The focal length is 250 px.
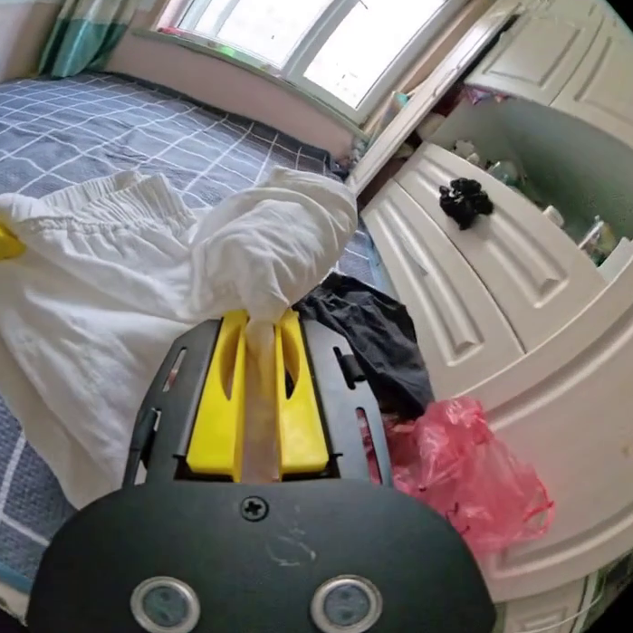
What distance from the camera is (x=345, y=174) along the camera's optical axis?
1.467 m

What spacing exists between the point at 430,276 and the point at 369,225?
0.489 metres

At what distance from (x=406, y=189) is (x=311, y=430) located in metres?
1.141

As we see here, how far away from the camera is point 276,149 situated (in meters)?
1.349

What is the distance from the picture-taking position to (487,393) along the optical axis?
487 millimetres

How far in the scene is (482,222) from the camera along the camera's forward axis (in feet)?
2.110

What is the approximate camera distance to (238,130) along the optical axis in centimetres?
121.7

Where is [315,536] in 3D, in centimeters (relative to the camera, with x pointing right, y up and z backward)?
(0.2, -4.5, -4.1)

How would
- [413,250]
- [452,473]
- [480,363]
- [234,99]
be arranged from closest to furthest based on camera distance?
[452,473], [480,363], [413,250], [234,99]

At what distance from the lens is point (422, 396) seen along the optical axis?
423 millimetres

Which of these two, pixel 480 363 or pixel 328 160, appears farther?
pixel 328 160

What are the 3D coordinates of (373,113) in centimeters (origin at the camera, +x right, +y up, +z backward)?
(46.6, 142.8, -147.8)

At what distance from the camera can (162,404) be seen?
2.60 inches

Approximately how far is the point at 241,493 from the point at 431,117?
142.3 cm

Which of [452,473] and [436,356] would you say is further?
[436,356]

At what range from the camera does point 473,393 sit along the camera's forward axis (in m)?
0.514

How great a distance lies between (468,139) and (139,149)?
4.597ft

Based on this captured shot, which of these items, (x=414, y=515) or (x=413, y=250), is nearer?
(x=414, y=515)

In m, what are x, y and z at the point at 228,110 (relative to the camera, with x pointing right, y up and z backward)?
(-0.509, 1.336, -1.253)

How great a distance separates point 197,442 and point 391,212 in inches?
44.20

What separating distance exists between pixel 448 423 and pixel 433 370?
0.921 ft

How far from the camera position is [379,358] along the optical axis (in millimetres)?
421

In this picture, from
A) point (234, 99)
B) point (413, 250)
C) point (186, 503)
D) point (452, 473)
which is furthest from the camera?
point (234, 99)
